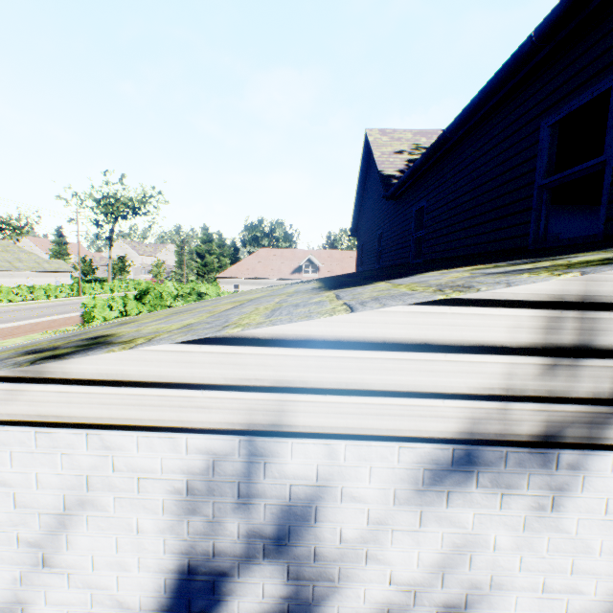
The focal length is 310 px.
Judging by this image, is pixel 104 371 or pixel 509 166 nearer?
pixel 104 371

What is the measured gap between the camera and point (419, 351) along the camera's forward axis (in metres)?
1.04

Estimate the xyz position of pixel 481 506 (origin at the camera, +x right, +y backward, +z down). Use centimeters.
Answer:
(62, -109, 71)

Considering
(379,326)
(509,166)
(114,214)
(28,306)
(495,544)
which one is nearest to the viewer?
(379,326)

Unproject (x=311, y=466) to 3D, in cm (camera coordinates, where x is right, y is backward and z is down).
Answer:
(2, -109, 57)

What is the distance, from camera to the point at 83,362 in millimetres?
1074

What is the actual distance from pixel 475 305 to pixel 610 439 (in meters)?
0.67

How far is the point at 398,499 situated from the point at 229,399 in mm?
703

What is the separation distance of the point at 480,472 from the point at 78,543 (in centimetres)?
150

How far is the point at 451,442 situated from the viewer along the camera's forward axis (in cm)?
107

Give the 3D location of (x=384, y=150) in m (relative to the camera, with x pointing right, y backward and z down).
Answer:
(3.34, -13.10, -6.65)

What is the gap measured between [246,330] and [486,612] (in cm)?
136

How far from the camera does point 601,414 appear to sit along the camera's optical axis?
1.05 metres

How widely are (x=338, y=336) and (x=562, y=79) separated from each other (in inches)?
184

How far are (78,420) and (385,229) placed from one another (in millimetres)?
12402

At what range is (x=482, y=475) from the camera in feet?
3.54

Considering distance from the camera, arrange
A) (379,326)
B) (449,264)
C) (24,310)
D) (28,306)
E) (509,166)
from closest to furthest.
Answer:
(379,326) → (449,264) → (509,166) → (24,310) → (28,306)

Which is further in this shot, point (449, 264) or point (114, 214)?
point (114, 214)

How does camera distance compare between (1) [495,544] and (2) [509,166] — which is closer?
(1) [495,544]

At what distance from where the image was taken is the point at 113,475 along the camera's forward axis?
1115 millimetres

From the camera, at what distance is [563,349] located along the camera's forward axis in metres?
1.03

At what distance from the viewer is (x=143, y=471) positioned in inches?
43.7

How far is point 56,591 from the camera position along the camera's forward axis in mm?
1169
